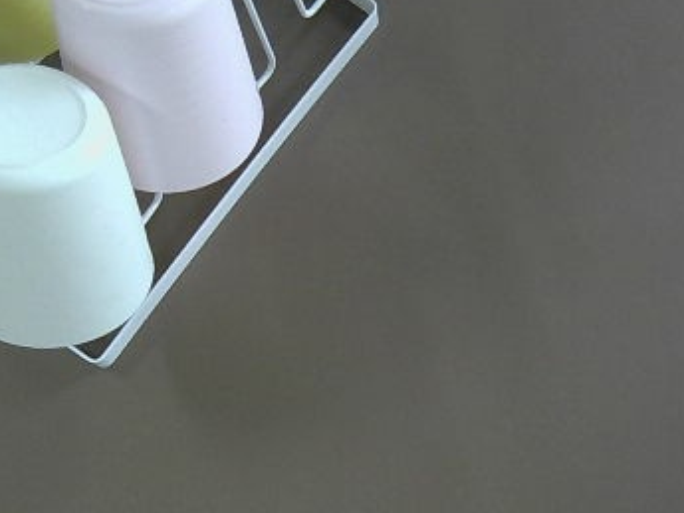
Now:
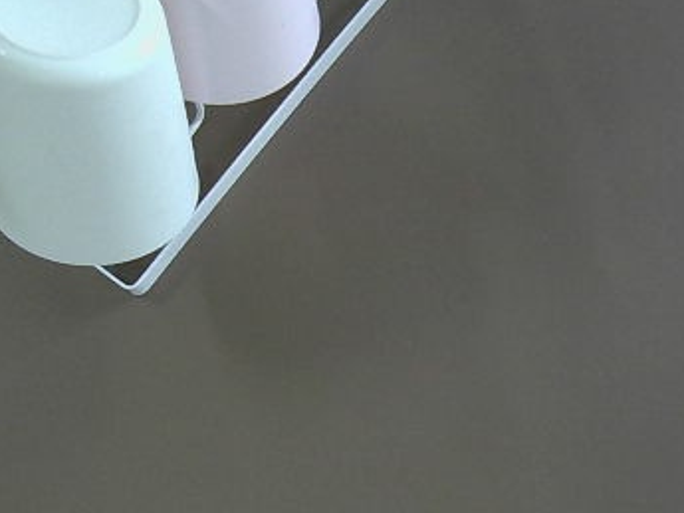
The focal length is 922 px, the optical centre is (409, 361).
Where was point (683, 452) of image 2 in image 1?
[626, 498]
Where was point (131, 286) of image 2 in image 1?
[97, 360]
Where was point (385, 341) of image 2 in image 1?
[340, 403]
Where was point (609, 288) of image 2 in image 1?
[550, 344]
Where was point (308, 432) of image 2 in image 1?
[269, 493]
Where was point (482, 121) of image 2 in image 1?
[425, 191]
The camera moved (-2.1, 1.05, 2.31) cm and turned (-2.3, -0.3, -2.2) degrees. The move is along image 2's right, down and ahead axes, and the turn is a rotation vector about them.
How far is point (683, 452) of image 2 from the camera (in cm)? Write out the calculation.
Match in image 1: (626, 498)
Lens distortion: small
Corrected for the turn = (626, 498) rotated by (2.3, 0.3, 2.2) degrees = (625, 469)
Shift in x = 625 - 683 = -58 px
Pixels from centre = 625 - 409 = 216 px
Depth = (focal length * move right - pixels from centre * move ahead) / shift = (922 * (-2.1) - 216 * 2.31) / (-58) = (-1936.2 - 498.96) / (-58) = -2435.16 / (-58) = 42.0 cm
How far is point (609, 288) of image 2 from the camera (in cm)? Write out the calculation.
Match in image 1: (550, 344)
Lens distortion: small
Corrected for the turn = (550, 344) rotated by (2.3, 0.3, 2.2) degrees = (556, 312)
Shift in x = 556 - 609 = -53 px
Pixels from centre = 556 - 409 = 147 px
Depth = (focal length * move right - pixels from centre * move ahead) / shift = (922 * (-2.1) - 147 * 2.31) / (-53) = (-1936.2 - 339.57) / (-53) = -2275.77 / (-53) = 42.9 cm
